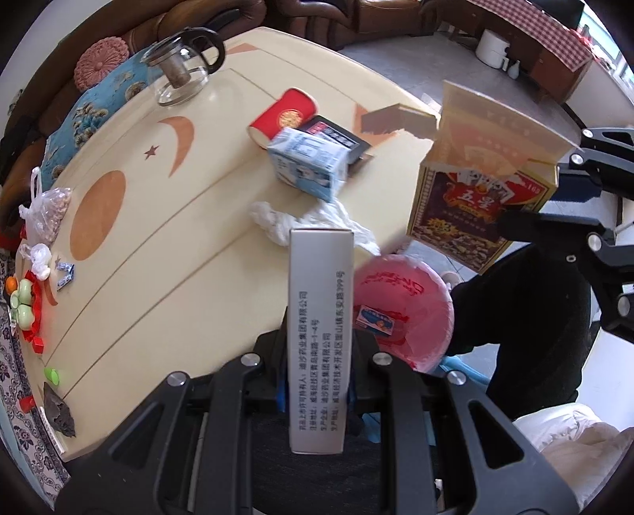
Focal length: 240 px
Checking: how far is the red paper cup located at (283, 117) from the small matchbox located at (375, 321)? Around 56.5 centimeters, point to point.
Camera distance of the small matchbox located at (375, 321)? 65.8 centimeters or so.
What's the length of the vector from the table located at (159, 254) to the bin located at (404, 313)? About 61.4 centimeters, straight-line.
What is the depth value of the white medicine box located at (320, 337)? 7.2 centimeters from the camera.
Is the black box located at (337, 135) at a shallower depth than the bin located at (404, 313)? yes
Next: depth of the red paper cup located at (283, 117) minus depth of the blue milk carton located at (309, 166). Just about 4.0 centimeters.
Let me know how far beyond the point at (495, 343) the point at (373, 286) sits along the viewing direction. About 23.1 centimeters further away.
